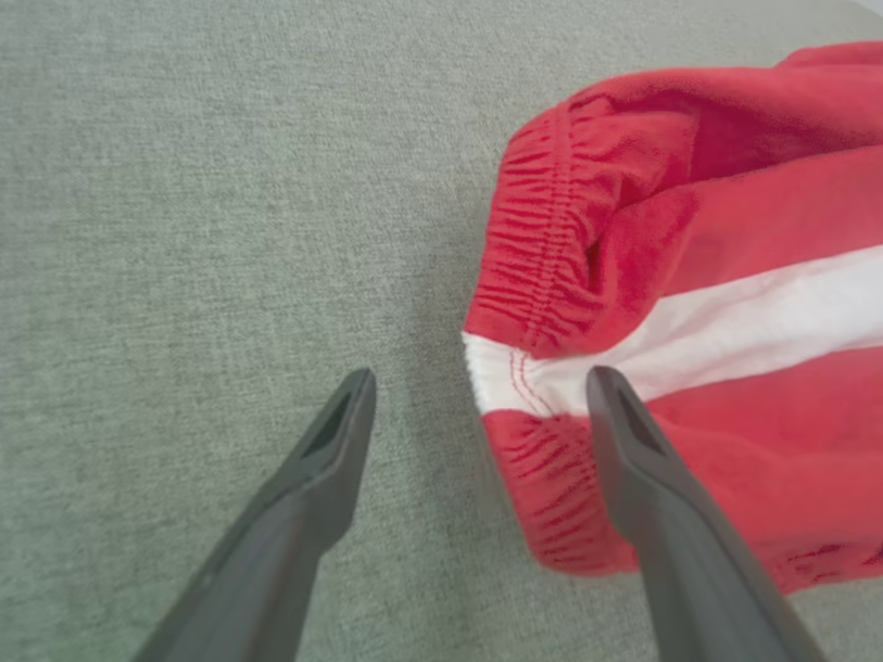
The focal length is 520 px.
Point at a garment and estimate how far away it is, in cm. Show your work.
Location: (756, 315)
Edges: (718, 69), (793, 592)
Size in pixels = sqrt((793 - 718)^2 + (592 - 69)^2) = 528 px
Physical size: about 12.8 cm
Depth = focal length * physical size / size in pixels = 520 * 12.8 / 528 = 12.6 cm
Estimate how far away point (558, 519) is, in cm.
10.6
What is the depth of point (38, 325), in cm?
11.0
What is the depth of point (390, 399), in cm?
13.3
